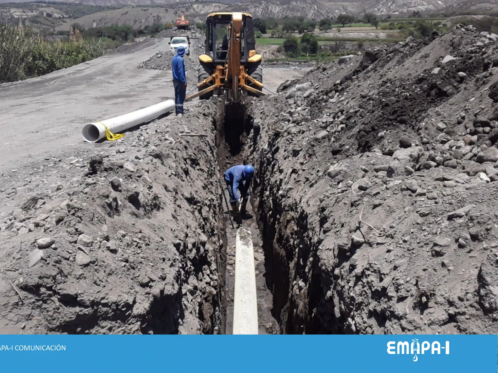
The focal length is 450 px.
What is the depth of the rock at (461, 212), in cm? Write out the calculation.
Edge pixels: (447, 218), (475, 205)
Actual size ≈ 28.7 cm
Size in pixels = sqrt((475 - 447)^2 + (218 - 205)^2) = 31 px
Distance from the camera = focal length * actual size / size in pixels = 450 * 28.7 / 31 = 416.6 cm
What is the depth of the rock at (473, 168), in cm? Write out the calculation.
Edge pixels: (463, 168), (485, 168)
Actual size ≈ 24.2 cm
Size in pixels = 485 - 463 = 22 px
Distance from the camera = focal length * actual size / size in pixels = 450 * 24.2 / 22 = 495.0 cm
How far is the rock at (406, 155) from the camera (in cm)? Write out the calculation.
Edge pixels: (393, 153), (421, 154)
Actual size ≈ 36.5 cm
Size in pixels = sqrt((421 - 393)^2 + (154 - 153)^2) = 28 px
Distance from the camera = focal length * actual size / size in pixels = 450 * 36.5 / 28 = 586.6 cm
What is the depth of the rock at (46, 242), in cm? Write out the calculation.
Edge pixels: (35, 244), (55, 241)
Actual size ≈ 17.8 cm
Size in pixels = sqrt((55 - 35)^2 + (244 - 241)^2) = 20 px
Distance from the camera = focal length * actual size / size in pixels = 450 * 17.8 / 20 = 400.5 cm
